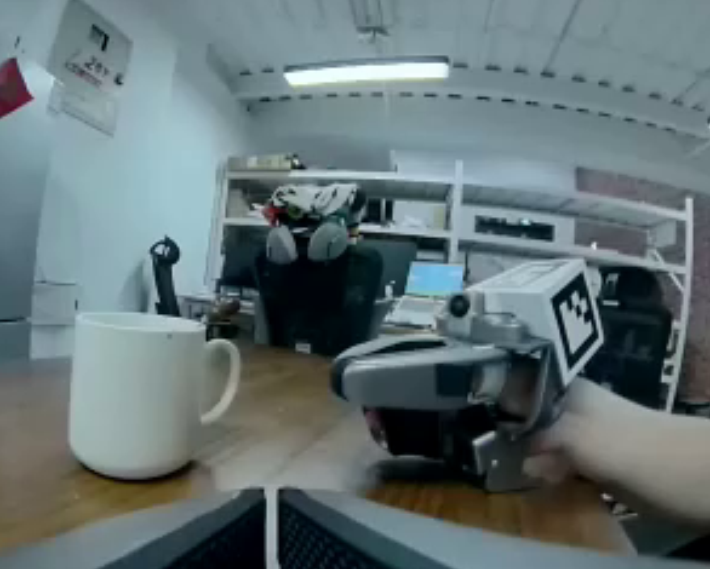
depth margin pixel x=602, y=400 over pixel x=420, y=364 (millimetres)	32
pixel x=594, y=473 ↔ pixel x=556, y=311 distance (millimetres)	110
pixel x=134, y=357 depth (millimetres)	169
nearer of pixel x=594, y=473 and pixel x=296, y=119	pixel x=594, y=473
